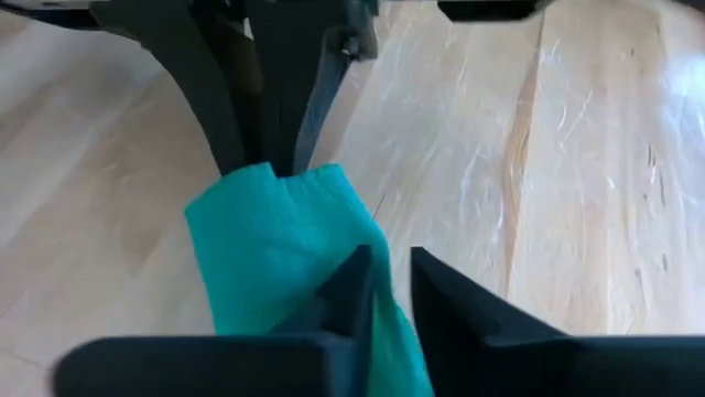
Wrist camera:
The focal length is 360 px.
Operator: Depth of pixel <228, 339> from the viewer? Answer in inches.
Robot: 1.4 in
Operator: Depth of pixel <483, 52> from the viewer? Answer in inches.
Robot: 8.1 in
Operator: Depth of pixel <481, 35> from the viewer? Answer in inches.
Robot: 8.3 in
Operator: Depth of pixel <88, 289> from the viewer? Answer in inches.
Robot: 4.6 in
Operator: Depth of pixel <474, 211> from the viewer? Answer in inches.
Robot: 6.2 in
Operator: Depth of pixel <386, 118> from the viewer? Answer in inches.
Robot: 6.7 in
